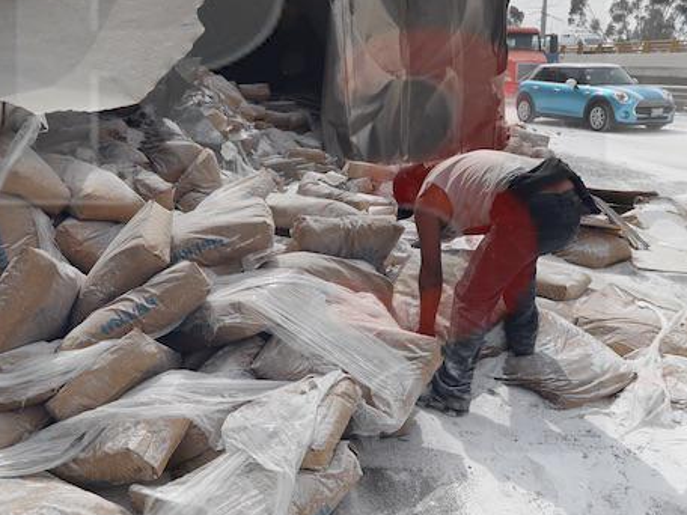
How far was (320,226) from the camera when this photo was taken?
2.84 metres

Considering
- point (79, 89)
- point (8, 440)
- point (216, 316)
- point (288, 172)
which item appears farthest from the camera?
point (288, 172)

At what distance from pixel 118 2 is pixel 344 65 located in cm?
241

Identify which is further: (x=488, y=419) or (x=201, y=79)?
(x=201, y=79)

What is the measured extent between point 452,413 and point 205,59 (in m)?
4.76

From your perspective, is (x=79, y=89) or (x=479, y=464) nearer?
(x=479, y=464)

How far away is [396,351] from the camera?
7.41 ft

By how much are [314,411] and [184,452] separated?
39cm

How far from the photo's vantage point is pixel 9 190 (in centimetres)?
238

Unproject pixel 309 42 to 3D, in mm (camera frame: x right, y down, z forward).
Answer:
(-326, -2024, 6467)

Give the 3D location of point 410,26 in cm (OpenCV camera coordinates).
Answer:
(52, -183, 545)

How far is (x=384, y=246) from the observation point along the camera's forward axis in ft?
9.53

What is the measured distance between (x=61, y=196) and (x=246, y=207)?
676mm

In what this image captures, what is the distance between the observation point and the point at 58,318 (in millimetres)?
2187

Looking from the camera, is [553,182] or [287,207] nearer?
[553,182]

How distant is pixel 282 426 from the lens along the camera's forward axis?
74.7 inches

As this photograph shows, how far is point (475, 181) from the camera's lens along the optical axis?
2.50 meters

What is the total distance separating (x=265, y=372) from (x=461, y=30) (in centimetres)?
419

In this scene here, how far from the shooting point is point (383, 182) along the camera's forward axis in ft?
14.4

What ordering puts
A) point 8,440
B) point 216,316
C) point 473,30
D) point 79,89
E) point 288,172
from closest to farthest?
point 8,440, point 216,316, point 79,89, point 288,172, point 473,30

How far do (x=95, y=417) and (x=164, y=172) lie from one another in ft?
5.33

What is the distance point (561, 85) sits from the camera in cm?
1230

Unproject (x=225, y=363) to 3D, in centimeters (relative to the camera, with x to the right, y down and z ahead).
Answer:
(-38, 34, 222)
